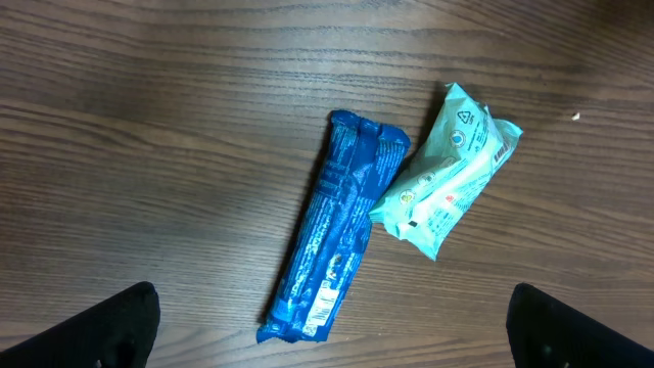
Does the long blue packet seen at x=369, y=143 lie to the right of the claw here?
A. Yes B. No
A

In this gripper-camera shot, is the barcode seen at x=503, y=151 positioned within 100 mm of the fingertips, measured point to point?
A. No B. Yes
A

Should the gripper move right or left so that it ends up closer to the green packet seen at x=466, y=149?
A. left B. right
B

